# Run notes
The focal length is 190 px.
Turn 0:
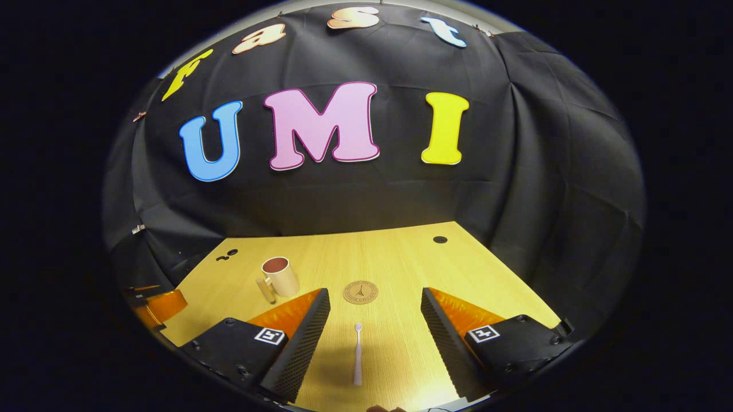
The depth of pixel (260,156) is 0.52 metres.
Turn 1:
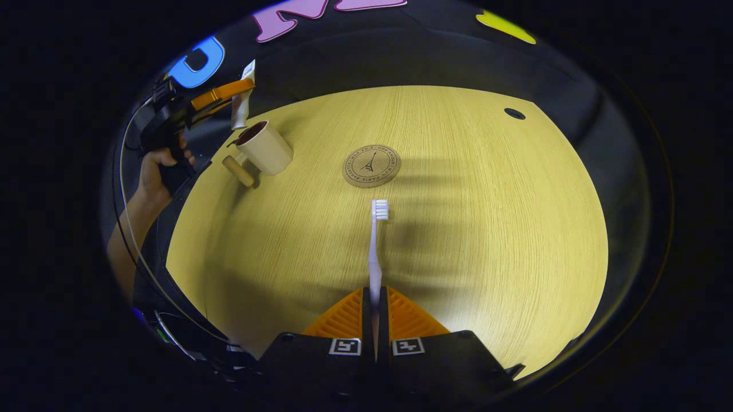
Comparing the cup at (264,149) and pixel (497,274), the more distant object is the cup at (264,149).
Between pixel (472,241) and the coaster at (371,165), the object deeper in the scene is the coaster at (371,165).
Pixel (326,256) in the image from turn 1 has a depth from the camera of 0.23 metres.
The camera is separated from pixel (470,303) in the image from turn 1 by 0.16 metres.
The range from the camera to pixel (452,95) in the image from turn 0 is 0.50 metres.
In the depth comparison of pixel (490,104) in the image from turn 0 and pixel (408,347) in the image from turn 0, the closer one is pixel (408,347) in the image from turn 0.
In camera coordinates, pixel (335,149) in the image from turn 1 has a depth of 0.32 metres.
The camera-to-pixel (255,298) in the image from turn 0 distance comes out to 0.38 metres.
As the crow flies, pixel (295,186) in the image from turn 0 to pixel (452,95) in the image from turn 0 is 0.69 metres.
